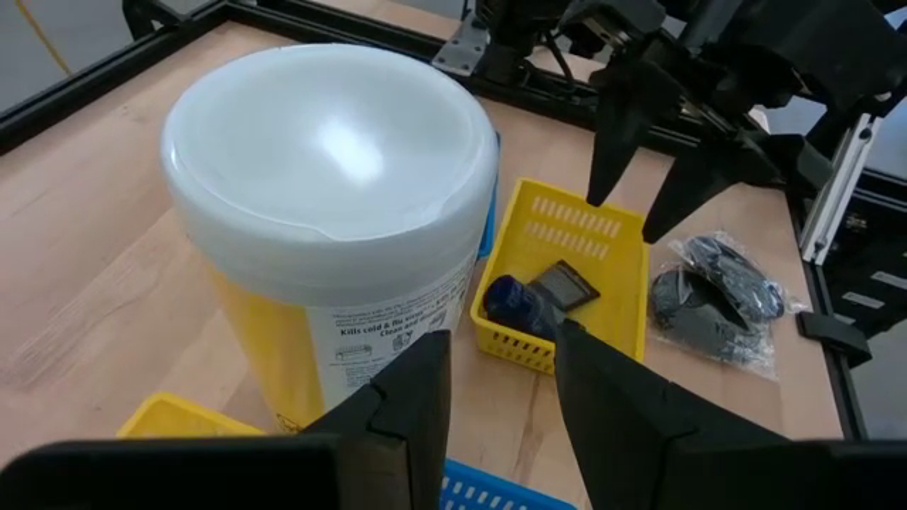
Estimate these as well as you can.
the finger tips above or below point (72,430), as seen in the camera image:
above
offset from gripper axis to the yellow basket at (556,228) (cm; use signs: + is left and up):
-7, -5
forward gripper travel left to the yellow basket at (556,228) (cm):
29
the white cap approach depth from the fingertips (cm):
5
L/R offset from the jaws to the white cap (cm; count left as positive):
5
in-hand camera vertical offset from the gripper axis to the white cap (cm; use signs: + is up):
4
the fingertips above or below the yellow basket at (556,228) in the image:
below
